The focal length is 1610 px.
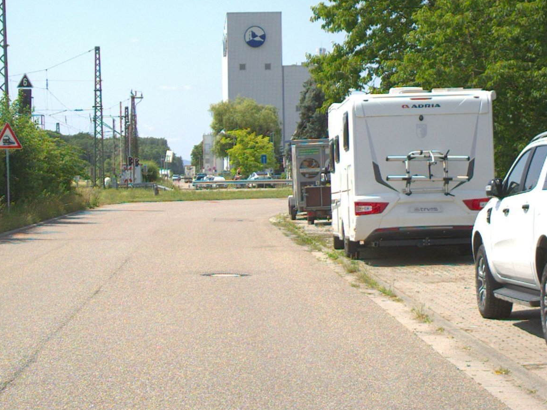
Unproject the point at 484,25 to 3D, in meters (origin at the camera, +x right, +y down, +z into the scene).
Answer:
(4.31, -3.66, 33.07)

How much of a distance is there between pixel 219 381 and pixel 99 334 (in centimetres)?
352

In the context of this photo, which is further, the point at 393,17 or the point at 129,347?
the point at 393,17

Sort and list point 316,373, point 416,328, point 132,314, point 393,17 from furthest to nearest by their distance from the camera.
point 393,17 → point 132,314 → point 416,328 → point 316,373

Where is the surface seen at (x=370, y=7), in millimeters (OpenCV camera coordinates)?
(2309, -4673, 38342)

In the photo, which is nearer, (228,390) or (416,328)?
(228,390)

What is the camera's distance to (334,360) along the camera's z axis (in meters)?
13.1

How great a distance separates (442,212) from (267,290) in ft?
18.6

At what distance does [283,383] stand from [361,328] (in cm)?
422

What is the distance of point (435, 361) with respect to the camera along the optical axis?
43.2 feet

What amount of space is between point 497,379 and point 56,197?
38857 millimetres

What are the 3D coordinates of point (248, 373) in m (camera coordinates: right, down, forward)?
(-0.19, 1.28, 12.32)

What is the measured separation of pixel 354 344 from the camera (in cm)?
1433

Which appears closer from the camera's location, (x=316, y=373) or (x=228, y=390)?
(x=228, y=390)

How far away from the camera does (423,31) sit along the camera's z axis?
36016 millimetres

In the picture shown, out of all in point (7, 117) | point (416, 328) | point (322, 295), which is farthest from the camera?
point (7, 117)

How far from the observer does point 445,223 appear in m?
25.6

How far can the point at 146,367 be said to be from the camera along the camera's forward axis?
12.5 m

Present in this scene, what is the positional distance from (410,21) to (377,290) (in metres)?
16.1

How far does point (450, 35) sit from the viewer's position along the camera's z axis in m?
32.6

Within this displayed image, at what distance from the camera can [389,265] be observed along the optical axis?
25797mm

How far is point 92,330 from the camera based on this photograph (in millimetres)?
15568

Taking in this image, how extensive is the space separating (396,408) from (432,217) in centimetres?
1516
